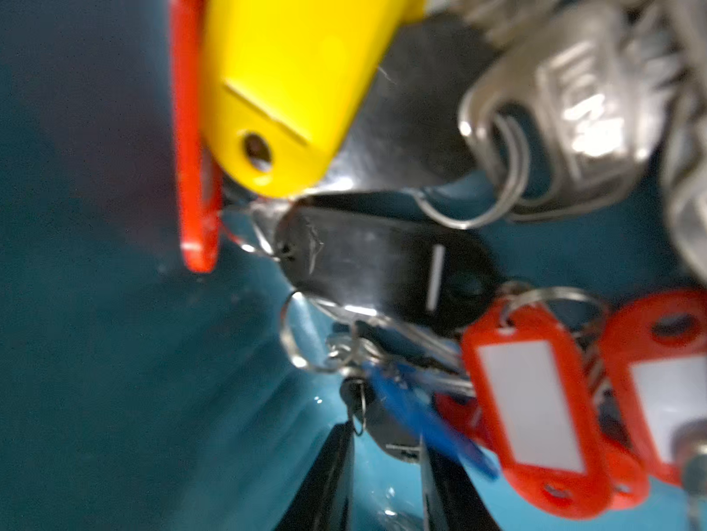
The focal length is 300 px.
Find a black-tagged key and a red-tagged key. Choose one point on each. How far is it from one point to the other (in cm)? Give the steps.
Black-tagged key: pixel (409, 271), depth ≈ 6.3 cm
Red-tagged key: pixel (665, 340), depth ≈ 5.2 cm
Difference in the image plane ≈ 4.6 cm
Depth difference = 6.3 − 5.2 = 1.1 cm
Straight-line distance = √(difference in the image plane² + depth difference²) = √(4.6² + 1.1²) = 4.7 cm
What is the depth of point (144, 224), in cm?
5.3
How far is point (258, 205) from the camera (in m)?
0.061
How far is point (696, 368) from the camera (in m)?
0.050
